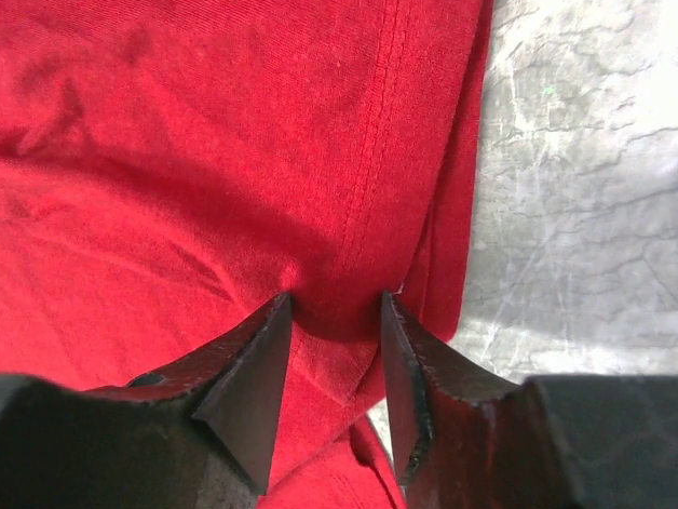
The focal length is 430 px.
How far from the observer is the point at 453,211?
0.134 meters

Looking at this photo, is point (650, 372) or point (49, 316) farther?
point (49, 316)

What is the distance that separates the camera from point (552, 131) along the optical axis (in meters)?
0.116

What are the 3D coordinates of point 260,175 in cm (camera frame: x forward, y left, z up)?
(14.9, 2.7, 2.8)

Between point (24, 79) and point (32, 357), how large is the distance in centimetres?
16.2

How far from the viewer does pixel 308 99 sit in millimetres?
131

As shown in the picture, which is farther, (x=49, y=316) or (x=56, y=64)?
(x=49, y=316)

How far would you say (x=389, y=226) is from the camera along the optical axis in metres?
0.141

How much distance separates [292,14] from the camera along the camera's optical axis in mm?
120

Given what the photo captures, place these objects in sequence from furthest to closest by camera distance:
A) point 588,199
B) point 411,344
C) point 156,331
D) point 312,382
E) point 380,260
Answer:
point 156,331 > point 312,382 > point 380,260 > point 588,199 > point 411,344

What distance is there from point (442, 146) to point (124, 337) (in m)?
0.179

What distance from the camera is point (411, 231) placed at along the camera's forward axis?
0.459 feet

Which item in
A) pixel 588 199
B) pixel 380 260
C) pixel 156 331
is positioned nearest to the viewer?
pixel 588 199

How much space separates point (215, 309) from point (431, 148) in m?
0.117

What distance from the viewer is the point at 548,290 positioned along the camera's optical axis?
13.7 cm

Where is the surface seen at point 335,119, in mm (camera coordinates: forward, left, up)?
(132, 1, 42)

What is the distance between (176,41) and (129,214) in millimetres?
71

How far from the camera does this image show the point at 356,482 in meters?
0.203

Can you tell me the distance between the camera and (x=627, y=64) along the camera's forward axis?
10.4 centimetres

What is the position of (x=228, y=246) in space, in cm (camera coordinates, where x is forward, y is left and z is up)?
(16.1, 4.2, 0.3)

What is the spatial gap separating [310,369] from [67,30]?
0.489 feet

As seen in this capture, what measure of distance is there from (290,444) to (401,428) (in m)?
0.120

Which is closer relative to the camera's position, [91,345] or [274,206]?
[274,206]
